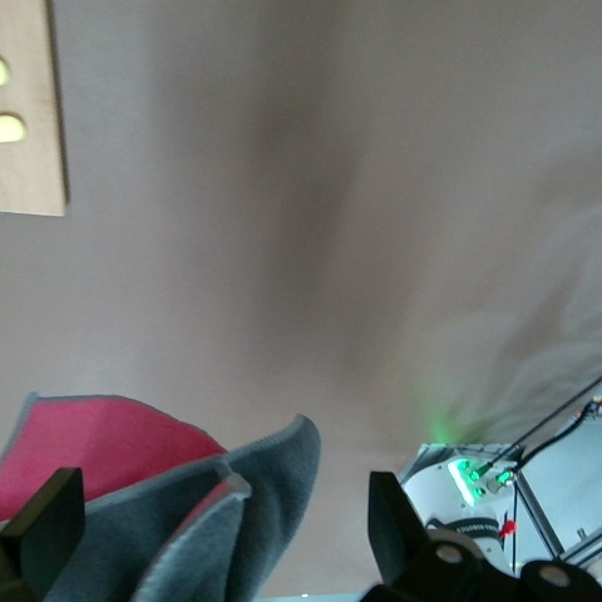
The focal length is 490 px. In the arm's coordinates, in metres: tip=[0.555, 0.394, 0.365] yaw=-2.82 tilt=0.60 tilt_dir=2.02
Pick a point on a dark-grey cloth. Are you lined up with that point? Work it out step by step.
Dark-grey cloth: at (151, 536)
Going straight down, the gripper lands at: (229, 479)
Error right in the image ~ -0.029 m
Error up in the image ~ -0.020 m
Image right, in the arm's axes = (cos(yaw), sin(yaw)) = (cos(-2.82), sin(-2.82)) = (-0.949, -0.316)
Image up, in the arm's axes = (-sin(yaw), cos(yaw)) = (0.316, -0.949)
Move = error right * image right + error up * image up = -0.029 * (-0.949, -0.316) + (-0.020) * (0.316, -0.949) = (0.021, 0.028) m
Target = tip + move = (0.555, 0.394) + (0.021, 0.028) = (0.576, 0.422) m
Distance to move = sqrt(0.021**2 + 0.028**2) = 0.035 m
Lined up (within 0.02 m)? 0.035 >= 0.02, so no
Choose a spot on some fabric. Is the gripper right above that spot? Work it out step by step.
Fabric: at (87, 433)
Going straight down, the gripper lands at: (229, 479)
Error right in the image ~ -0.057 m
Error up in the image ~ -0.016 m (measured in the arm's xy plane; from this camera angle, the point appears above the landing spot)
Image right, in the arm's axes = (cos(yaw), sin(yaw)) = (cos(-2.82), sin(-2.82)) = (-0.949, -0.316)
Image up, in the arm's axes = (-sin(yaw), cos(yaw)) = (0.316, -0.949)
Move = error right * image right + error up * image up = -0.057 * (-0.949, -0.316) + (-0.016) * (0.316, -0.949) = (0.049, 0.033) m
Target = tip + move = (0.555, 0.394) + (0.049, 0.033) = (0.604, 0.427) m
Distance to move = sqrt(0.049**2 + 0.033**2) = 0.059 m
Lined up (within 0.02 m)? 0.059 >= 0.02, so no
